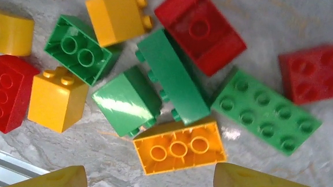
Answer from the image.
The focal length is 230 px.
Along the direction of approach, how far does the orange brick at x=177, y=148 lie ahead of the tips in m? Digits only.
0.068
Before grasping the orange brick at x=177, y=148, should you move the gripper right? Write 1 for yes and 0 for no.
1
